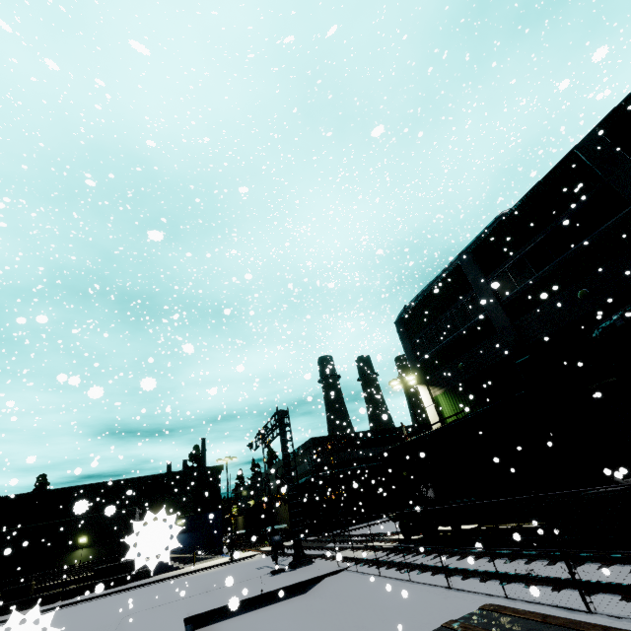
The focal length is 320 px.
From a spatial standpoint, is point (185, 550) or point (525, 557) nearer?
point (525, 557)

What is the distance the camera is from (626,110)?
1362 cm

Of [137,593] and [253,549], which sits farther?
[253,549]

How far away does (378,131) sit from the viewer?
9.73 ft

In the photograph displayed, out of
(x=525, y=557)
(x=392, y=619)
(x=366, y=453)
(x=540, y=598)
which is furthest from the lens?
(x=366, y=453)

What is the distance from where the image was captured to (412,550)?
1516 centimetres

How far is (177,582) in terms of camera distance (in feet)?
83.6

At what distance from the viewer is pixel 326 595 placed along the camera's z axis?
12.3m

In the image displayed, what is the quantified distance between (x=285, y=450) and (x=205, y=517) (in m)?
31.5

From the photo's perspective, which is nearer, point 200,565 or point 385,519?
point 200,565

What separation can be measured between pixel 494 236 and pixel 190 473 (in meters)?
46.8

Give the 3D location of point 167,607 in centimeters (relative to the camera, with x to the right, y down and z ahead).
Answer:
(-708, 1394, 1505)

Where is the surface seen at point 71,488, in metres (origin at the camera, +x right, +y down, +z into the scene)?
(-30.36, 21.53, 39.25)

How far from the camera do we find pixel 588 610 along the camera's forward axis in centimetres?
632

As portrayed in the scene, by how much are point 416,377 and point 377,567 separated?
13.5 metres

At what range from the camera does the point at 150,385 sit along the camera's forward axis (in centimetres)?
371

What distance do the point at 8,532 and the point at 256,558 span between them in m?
24.2

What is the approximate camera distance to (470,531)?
1675cm

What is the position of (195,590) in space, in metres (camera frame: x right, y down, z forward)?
(-7.60, 17.42, 20.02)

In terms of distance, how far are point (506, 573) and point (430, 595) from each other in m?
2.31

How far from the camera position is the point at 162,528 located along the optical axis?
0.94 meters

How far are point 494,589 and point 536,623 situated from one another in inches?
265

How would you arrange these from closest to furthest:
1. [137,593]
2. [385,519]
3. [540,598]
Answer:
1. [540,598]
2. [137,593]
3. [385,519]
